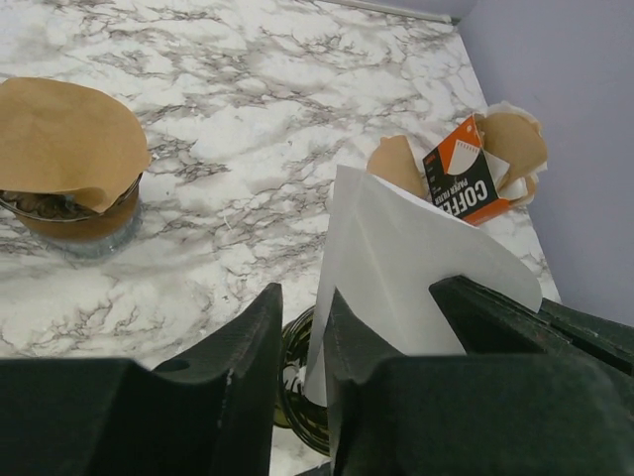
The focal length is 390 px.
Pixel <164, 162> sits 48.2 centimetres from the camera.
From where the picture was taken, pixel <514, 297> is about 13.5 centimetres away.
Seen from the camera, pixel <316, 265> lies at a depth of 52.3 centimetres.
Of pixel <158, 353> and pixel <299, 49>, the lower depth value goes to pixel <158, 353>.
